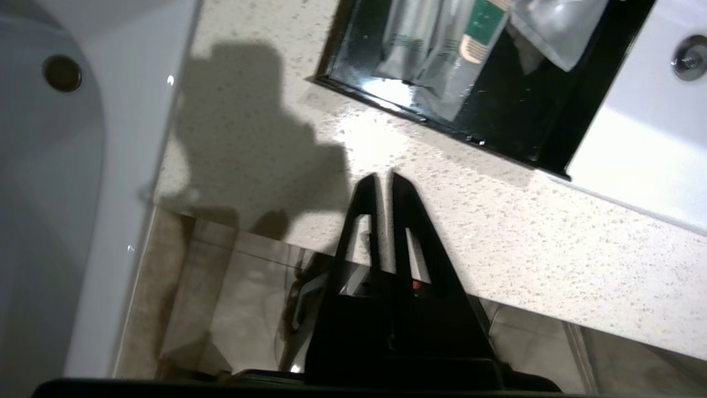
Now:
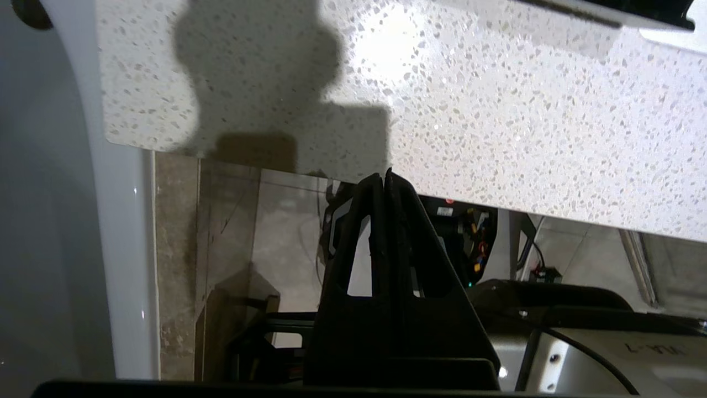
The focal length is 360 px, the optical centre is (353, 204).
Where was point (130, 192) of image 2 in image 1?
[124, 248]
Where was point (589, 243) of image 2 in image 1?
[538, 340]
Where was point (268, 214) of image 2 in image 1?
[234, 284]
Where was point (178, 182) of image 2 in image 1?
[170, 241]
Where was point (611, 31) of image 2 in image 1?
[528, 171]
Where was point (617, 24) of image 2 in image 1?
[531, 168]
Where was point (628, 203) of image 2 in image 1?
[547, 294]
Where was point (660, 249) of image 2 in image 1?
[602, 352]
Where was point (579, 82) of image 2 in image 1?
[509, 202]
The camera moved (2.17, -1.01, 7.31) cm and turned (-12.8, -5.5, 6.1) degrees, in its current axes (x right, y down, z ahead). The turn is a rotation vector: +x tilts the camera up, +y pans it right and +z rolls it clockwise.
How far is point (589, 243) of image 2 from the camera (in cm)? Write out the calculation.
Match in image 1: (538, 340)
Lens distortion: small
Without the rotation = (538, 340) rotated by (12.8, 5.5, -6.1) degrees = (582, 237)
Disparity in x = 582 - 589 = -7 px, too small to triangulate
Depth by eye ≈ 141.0 cm
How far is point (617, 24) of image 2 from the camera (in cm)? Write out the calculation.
Match in image 1: (531, 168)
Lens distortion: small
Without the rotation = (531, 168) rotated by (12.8, 5.5, -6.1) degrees = (578, 56)
Disparity in x = 578 - 617 = -39 px
Pixels from centre = 578 - 353 = 225 px
Depth = (focal length * move right - pixels from centre * move ahead) / disparity = (360 * 2.17 - 225 * 7.31) / (-39) = (781.2 - 1644.75) / (-39) = -863.55 / (-39) = 22.1 cm
